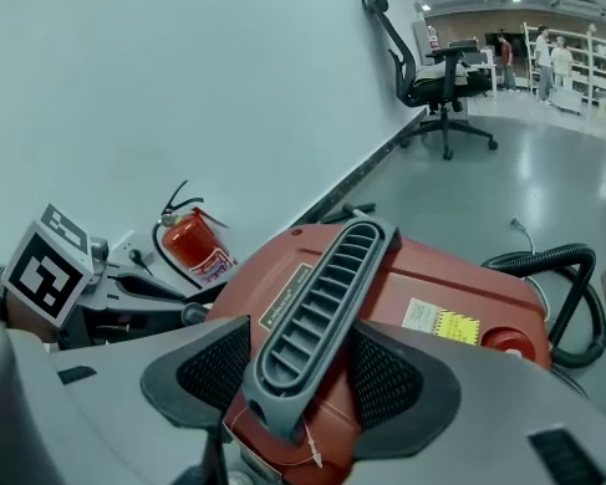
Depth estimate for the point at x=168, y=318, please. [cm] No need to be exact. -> ~18 centimeters
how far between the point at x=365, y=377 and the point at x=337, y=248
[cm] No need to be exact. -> ~8 centimeters
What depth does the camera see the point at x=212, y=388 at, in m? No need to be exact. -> ~0.07 meters
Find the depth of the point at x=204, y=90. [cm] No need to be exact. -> ~42 centimeters
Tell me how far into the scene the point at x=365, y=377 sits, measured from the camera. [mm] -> ~90 millimeters
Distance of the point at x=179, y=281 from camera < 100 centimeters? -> yes
